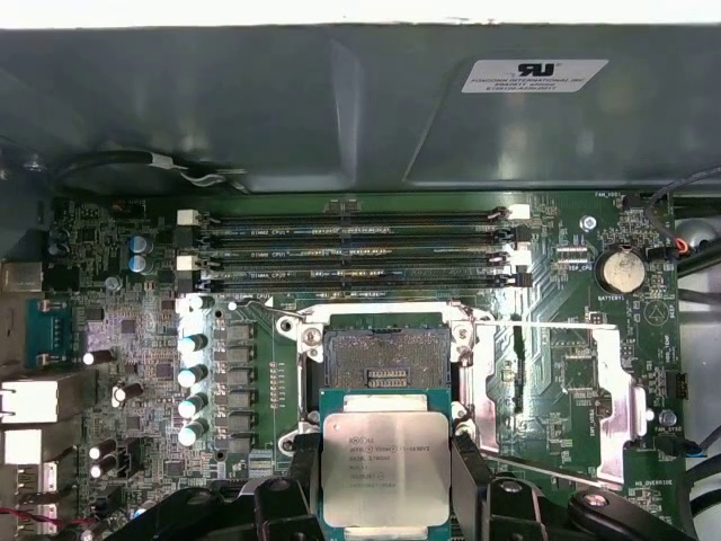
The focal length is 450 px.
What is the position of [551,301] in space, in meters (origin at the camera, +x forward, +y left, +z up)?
(0.215, -0.093, -0.013)

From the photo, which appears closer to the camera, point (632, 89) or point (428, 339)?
point (632, 89)

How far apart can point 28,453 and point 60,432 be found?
0.013 m

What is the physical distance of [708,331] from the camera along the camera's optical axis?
229 mm

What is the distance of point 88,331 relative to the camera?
21.0 cm

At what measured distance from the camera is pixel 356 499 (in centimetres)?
14.9

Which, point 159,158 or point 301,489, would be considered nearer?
point 301,489

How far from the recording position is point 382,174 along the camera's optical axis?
192 mm

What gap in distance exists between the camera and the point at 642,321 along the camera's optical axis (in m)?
0.215

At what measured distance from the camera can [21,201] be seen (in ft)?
0.528

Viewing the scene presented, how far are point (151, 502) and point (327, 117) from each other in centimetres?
18.9

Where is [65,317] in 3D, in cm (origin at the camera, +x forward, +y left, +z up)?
(20.8, 13.7, -2.0)

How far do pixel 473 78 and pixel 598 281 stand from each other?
0.487 ft

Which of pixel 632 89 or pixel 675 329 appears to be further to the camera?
pixel 675 329

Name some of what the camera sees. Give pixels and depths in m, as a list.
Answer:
- case wall (339, 102): 0.119 m
- open black socket (383, 355): 0.209 m
- cpu (385, 464): 0.149 m

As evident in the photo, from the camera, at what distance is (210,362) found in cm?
21.0

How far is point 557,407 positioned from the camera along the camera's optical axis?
0.213m

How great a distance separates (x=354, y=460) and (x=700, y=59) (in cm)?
14.4
